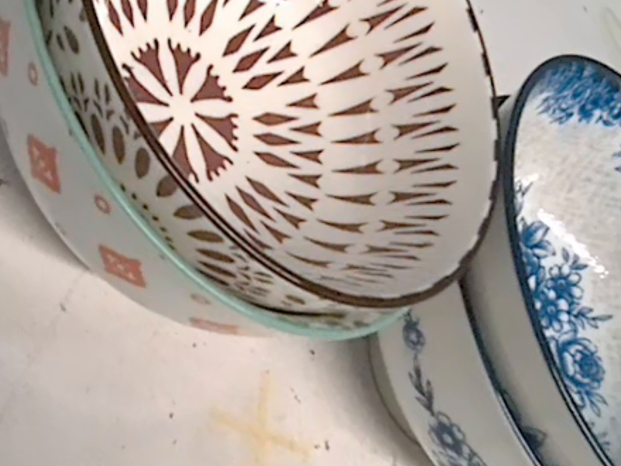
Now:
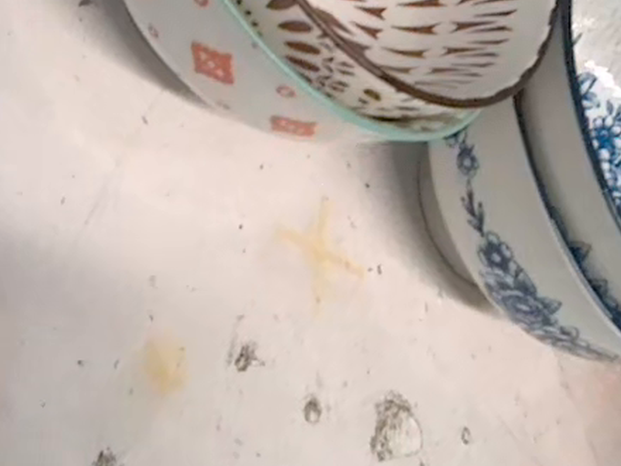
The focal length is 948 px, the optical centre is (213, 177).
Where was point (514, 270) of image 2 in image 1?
[467, 453]
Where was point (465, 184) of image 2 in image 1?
[411, 358]
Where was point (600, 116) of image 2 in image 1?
[556, 264]
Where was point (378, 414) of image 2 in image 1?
out of view
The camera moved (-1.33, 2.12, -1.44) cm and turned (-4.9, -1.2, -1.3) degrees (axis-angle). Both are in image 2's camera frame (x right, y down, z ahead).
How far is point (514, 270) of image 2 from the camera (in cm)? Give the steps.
Match in image 1: (467, 453)
Lens distortion: small, but non-square pixels can throw off triangulation
Depth ≈ 24.5 cm
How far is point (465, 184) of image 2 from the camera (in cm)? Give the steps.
Match in image 1: (411, 358)
Lens distortion: small, but non-square pixels can throw off triangulation
Depth ≈ 25.2 cm
